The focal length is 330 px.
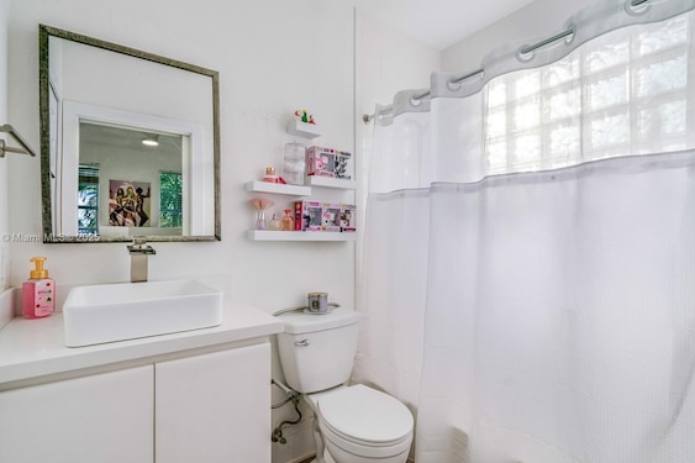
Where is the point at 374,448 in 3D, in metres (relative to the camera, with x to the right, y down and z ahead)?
(0.10, 0.80, 1.21)

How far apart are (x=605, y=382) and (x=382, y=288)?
1021 millimetres

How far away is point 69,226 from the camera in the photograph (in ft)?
3.99

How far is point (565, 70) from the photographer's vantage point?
126 centimetres

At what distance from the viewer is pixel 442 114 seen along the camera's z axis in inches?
62.0

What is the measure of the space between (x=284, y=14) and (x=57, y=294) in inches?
66.6

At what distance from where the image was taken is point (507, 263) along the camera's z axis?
4.51 ft

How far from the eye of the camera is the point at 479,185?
1.47 metres

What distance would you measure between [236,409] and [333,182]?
121cm

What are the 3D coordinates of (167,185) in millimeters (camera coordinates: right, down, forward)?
(-785, -197, 1428)

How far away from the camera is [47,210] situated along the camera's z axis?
1172 millimetres

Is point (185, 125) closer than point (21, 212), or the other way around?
point (21, 212)

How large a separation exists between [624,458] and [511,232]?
80cm

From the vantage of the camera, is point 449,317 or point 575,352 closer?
point 575,352

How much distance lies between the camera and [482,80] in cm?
147

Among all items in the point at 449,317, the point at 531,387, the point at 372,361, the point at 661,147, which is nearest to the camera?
the point at 661,147

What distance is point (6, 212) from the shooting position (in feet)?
3.66

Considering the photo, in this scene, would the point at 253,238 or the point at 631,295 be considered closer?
the point at 631,295

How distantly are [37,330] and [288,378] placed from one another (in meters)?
1.00

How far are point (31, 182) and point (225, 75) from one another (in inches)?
35.5

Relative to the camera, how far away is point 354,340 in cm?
171

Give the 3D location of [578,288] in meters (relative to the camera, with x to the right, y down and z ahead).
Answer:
(0.80, 0.20, 1.19)

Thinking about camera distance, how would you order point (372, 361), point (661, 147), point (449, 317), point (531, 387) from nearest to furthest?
1. point (661, 147)
2. point (531, 387)
3. point (449, 317)
4. point (372, 361)
